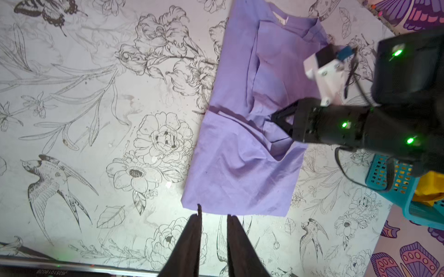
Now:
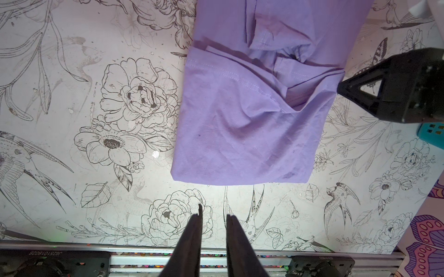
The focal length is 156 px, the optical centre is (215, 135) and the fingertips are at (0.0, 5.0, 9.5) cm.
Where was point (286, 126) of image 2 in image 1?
[270, 170]
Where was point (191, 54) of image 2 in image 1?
[207, 115]
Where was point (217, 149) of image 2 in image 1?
[219, 184]
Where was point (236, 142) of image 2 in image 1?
[234, 179]
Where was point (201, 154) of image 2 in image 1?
[206, 187]
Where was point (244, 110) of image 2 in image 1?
[240, 156]
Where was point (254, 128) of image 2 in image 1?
[247, 170]
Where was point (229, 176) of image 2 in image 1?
[226, 207]
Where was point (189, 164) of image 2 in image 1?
[196, 194]
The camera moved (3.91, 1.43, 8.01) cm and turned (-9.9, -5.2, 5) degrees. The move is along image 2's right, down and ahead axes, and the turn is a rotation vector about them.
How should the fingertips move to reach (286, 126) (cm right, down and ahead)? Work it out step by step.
In image 1: (270, 170)
Lens distortion: small, but non-square pixels can throw off triangulation
Estimated depth ≈ 25.5 cm
Right of the camera = (x - centre x) × depth / focal length = (286 - 215) × 25.5 / 156 = 11.6 cm
Down from the camera = (y - centre y) × depth / focal length = (126 - 135) × 25.5 / 156 = -1.5 cm
From the fingertips = (right, down, depth) - fingertips = (11.6, -1.5, 25.5) - (0.0, 5.0, 9.5) = (11.6, -6.5, 16.0) cm
Between the fingers? no
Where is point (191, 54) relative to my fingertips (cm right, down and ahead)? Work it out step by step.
In image 1: (207, 115)
Lens distortion: small, but non-square pixels can throw off triangulation
Estimated depth ≈ 20.7 cm
Right of the camera ≈ -3.1 cm
Down from the camera ≈ -10.1 cm
From the fingertips = (right, down, depth) - fingertips = (-3.1, -10.1, 20.7) - (0.0, 5.0, 9.5) = (-3.1, -15.1, 11.2) cm
Between the fingers? no
